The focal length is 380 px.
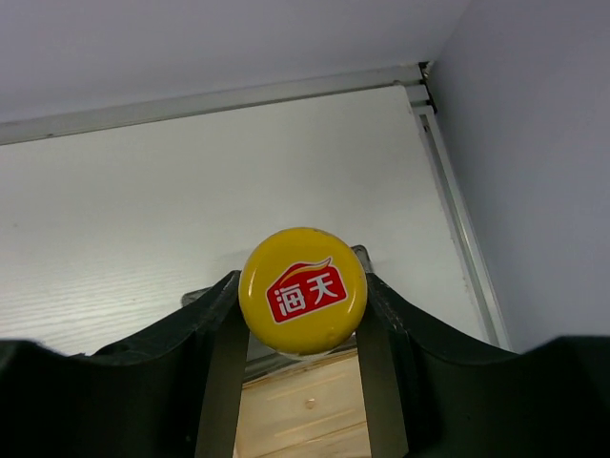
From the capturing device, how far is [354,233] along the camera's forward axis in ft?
1.286

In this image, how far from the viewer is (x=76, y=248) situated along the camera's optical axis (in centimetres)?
36.8

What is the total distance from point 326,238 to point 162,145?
0.350 metres

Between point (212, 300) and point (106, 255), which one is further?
point (106, 255)

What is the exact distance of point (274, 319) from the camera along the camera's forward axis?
95 millimetres

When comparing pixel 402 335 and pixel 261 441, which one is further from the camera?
pixel 261 441

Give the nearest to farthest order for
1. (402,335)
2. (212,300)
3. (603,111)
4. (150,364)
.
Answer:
(150,364) < (402,335) < (212,300) < (603,111)

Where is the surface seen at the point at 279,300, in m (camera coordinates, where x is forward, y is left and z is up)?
(0.096, 0.006, -0.019)

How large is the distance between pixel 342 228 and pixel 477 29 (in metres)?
0.245

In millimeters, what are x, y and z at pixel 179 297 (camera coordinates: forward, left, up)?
(363, 118, -67)

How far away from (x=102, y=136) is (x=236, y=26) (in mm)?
184

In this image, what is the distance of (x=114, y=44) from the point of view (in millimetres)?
343

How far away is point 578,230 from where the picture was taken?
0.999ft

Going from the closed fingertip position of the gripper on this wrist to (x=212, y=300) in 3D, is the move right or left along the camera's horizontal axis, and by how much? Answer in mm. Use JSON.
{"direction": "left", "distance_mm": 26}

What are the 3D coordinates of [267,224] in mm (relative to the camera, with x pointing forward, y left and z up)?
(388, 35, 3)

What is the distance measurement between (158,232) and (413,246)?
10.30 inches

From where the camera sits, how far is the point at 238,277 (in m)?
0.130

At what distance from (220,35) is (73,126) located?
196 mm

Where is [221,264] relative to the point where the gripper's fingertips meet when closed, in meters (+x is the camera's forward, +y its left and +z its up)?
(0.225, 0.080, -0.016)

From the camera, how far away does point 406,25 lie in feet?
1.311

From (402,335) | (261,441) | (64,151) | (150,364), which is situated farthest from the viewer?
(64,151)

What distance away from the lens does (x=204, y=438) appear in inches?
3.18

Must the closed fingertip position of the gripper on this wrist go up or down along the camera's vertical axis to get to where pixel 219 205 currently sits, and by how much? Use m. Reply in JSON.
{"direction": "up", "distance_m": 0.043}

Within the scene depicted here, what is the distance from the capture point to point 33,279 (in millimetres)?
358

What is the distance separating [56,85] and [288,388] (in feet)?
1.236

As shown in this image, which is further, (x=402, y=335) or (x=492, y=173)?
(x=492, y=173)

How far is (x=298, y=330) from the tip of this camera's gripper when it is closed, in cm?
5.5
